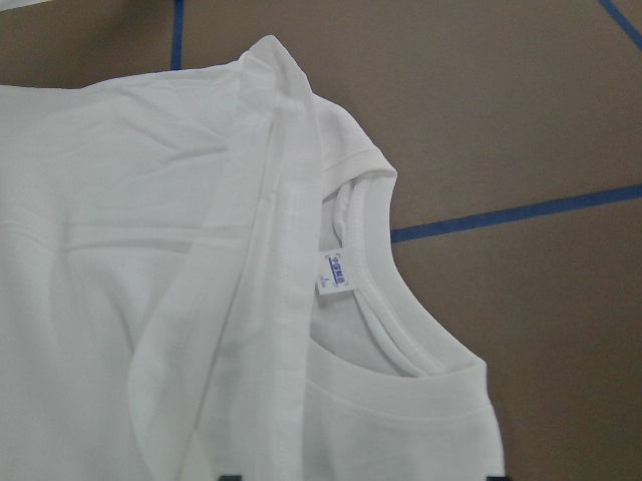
distance camera the surface at [426, 135]
(Unit: inches) Number only.

13.9

Pick the nearer of the surface at [589, 40] and the surface at [504, 249].

surface at [504, 249]

Compare the depth of the surface at [313, 94] and the surface at [104, 41]; which is closer to the camera?

surface at [313, 94]

The surface at [24, 377] and the surface at [313, 94]: distance (inches)? Number only.

11.4

The surface at [223, 129] and the surface at [24, 377]: which is further from the camera?

surface at [223, 129]

From the surface at [426, 135], how far is the surface at [104, 41] (inches)? Number only.

13.8

